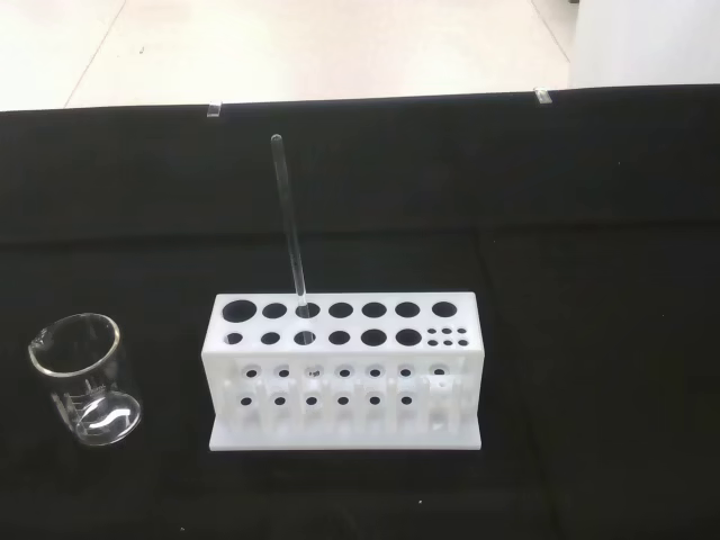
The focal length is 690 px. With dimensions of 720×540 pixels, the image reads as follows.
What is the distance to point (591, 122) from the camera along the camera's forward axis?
1.009 meters

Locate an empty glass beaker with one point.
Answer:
(89,379)

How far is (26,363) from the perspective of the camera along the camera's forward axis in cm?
66.4

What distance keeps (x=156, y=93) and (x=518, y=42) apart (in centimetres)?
122.5

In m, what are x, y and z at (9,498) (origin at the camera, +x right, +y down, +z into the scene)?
(-0.284, 0.183, 0.556)

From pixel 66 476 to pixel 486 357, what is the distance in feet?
1.263

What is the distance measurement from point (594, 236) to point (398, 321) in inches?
13.50

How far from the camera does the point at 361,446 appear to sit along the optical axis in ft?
1.918

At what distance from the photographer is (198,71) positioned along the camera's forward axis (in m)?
2.242

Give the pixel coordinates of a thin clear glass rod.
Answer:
(290, 231)

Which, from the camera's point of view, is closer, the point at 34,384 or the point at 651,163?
the point at 34,384

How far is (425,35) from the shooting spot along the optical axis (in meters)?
2.450

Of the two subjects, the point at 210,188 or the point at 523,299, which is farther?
the point at 210,188

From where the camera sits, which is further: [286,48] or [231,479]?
[286,48]

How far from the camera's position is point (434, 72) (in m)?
2.229

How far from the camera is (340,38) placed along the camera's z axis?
243.0 cm

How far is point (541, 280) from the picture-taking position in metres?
0.749

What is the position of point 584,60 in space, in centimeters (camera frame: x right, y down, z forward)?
(57.6, -55.1, 180.8)

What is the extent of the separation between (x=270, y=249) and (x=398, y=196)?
0.185 meters
